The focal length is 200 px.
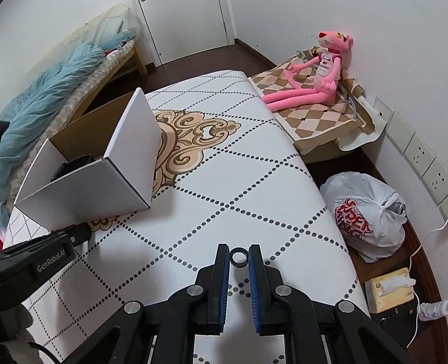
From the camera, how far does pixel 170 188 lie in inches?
7.63

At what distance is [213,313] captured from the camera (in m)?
0.062

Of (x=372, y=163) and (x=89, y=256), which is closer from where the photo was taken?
(x=89, y=256)

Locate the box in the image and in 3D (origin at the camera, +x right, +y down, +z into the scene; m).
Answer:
(100, 185), at (-0.103, 0.001, 0.149)

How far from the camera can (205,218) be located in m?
0.165

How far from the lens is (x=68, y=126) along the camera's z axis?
0.218 meters

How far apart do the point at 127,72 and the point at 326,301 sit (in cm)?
264.6

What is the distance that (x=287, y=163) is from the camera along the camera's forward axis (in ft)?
0.593

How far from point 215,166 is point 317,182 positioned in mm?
548

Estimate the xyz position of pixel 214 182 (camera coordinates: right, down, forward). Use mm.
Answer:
(-8, 1, 186)

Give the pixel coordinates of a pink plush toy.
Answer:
(310, 75)

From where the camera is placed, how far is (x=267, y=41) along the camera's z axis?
1.176 metres

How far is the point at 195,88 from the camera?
1.071 ft

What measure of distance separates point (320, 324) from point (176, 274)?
11.3 cm

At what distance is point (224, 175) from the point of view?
189 millimetres

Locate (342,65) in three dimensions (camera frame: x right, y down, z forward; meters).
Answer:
(0.409, -0.428, 0.555)

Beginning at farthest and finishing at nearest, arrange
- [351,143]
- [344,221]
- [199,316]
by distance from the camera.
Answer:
[351,143]
[344,221]
[199,316]

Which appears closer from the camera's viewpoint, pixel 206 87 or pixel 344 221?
pixel 206 87

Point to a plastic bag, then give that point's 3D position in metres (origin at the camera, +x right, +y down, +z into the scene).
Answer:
[369, 215], at (0.328, 0.070, 0.374)

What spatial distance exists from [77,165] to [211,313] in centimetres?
28.9
